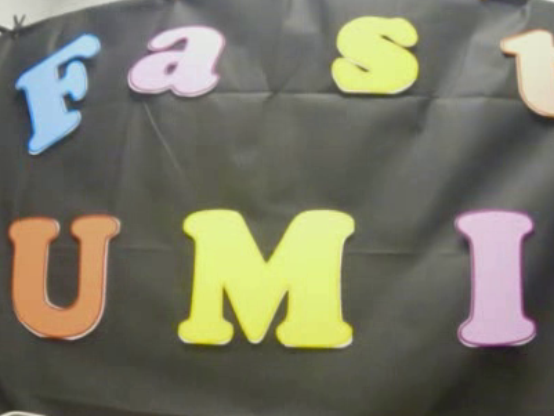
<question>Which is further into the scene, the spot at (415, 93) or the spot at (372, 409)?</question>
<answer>The spot at (415, 93)</answer>
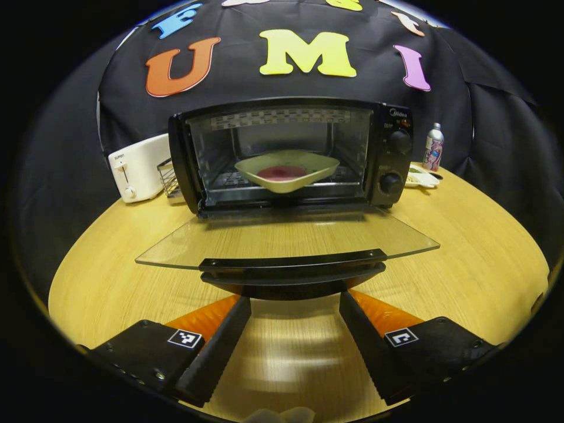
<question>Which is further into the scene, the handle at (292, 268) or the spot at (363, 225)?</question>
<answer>The spot at (363, 225)</answer>
